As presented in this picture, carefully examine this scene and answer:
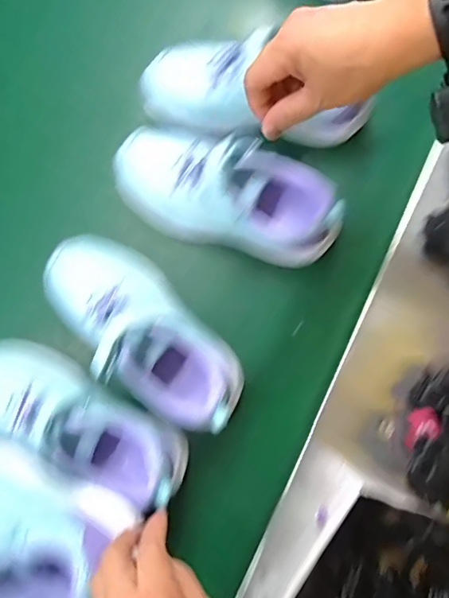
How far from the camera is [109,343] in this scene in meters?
0.412

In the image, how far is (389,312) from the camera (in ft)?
2.462

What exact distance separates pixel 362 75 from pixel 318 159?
0.248m

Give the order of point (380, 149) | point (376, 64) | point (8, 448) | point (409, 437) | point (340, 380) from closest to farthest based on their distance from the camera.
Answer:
point (376, 64)
point (409, 437)
point (8, 448)
point (380, 149)
point (340, 380)

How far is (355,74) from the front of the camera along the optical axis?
0.951 ft

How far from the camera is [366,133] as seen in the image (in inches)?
20.44

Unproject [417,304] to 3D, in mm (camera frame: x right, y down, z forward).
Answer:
(307, 10, 742)

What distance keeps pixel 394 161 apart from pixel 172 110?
0.844ft

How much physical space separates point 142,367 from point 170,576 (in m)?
0.189

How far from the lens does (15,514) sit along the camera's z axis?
16.48 inches

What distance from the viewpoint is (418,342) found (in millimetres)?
752

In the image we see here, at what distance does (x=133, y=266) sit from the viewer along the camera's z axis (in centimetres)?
50.1

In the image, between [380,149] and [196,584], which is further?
[380,149]

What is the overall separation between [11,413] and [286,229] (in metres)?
0.333

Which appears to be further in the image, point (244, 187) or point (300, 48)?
point (244, 187)

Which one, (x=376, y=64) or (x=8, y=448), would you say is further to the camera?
(x=8, y=448)

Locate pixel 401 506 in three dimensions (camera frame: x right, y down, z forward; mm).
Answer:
(138, 163, 364)

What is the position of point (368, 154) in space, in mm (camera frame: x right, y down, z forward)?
(164, -164, 529)

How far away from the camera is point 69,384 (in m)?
0.477

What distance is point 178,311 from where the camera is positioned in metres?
0.488

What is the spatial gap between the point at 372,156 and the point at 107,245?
1.029ft

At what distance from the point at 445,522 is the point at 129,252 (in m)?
0.382

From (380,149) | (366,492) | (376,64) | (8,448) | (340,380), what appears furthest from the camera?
(340,380)
